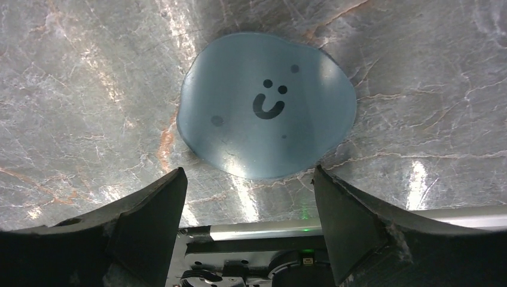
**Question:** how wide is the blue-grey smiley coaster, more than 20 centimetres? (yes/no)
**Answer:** no

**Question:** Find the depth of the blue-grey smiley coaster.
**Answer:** 13.1 centimetres

